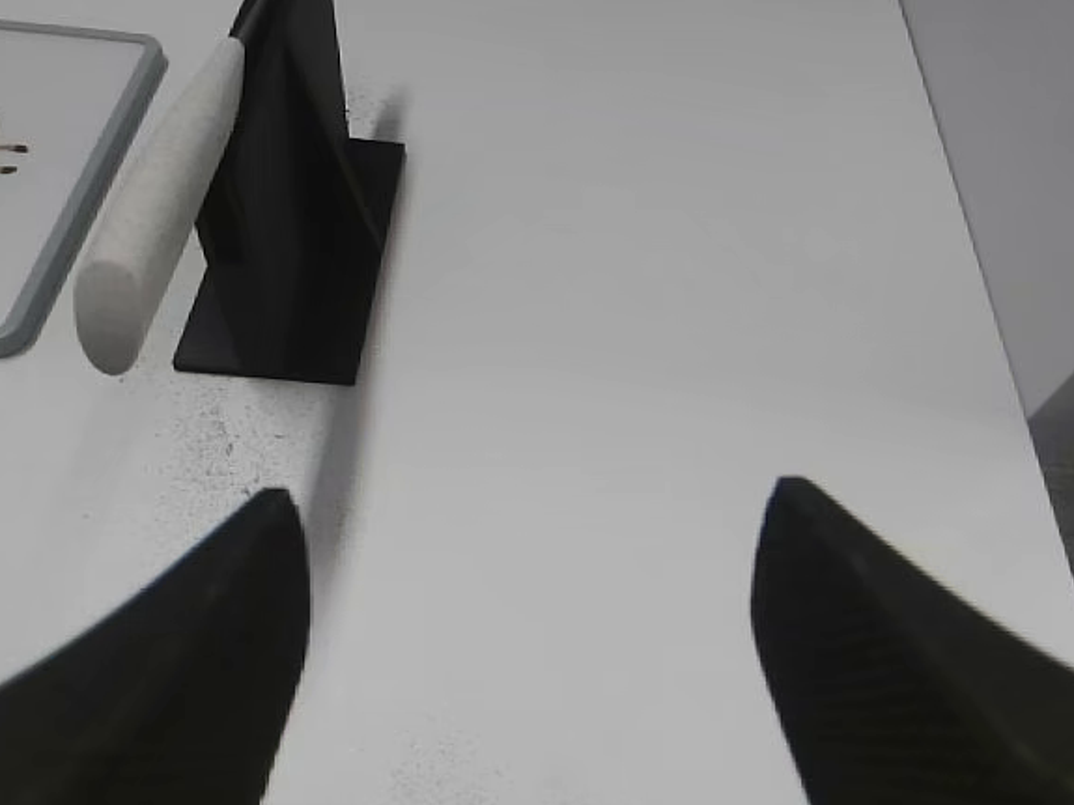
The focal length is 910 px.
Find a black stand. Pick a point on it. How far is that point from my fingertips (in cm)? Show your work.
Where the fingertips would meet: pixel (538, 558), depth ≈ 12.1 cm
Black stand: pixel (292, 225), depth ≈ 37.9 cm
Ahead = object depth - fingertip depth = 37.9 - 12.1 = 25.8 cm
Right of the fingertips ≈ -10.4 cm
Down from the fingertips ≈ -8.4 cm
Straight-line distance = √(ahead² + right² + down²) = √(25.8² + (-10.4)² + (-8.4)²) = 29.1 cm
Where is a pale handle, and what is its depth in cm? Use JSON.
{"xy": [139, 241], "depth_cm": 24.5}
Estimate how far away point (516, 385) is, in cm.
40.6
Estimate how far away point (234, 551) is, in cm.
9.7
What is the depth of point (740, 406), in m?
0.409
